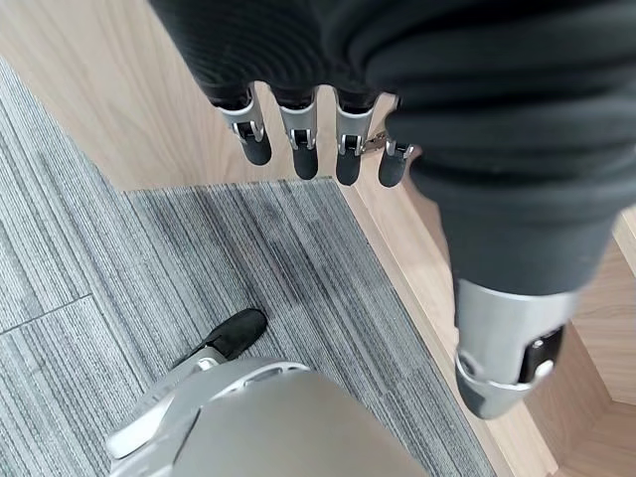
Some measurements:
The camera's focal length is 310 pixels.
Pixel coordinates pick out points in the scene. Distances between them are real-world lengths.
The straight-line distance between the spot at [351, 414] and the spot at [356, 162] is 13 centimetres.
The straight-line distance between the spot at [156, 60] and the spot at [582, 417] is 100 centimetres.
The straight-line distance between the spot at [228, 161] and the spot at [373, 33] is 50 centimetres.
